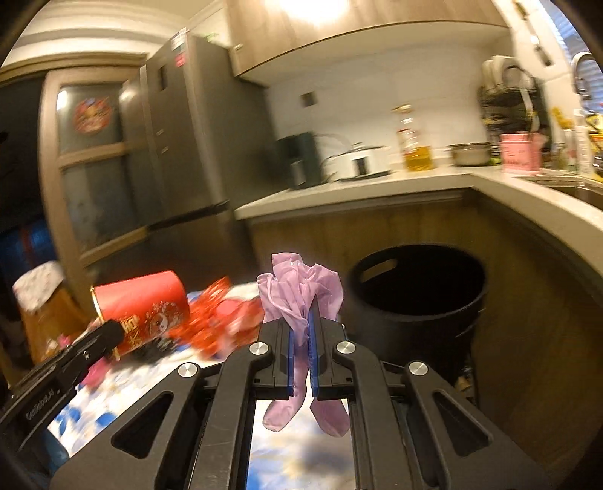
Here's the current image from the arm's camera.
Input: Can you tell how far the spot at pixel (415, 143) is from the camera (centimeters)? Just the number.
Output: 92.1
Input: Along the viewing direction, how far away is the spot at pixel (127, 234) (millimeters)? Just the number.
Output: 1156
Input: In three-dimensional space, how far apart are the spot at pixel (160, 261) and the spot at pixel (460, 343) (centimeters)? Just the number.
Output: 147.9
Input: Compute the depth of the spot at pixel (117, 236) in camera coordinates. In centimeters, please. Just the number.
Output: 112.8
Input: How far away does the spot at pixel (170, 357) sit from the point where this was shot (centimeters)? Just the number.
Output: 32.7
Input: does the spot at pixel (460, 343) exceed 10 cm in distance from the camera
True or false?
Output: true
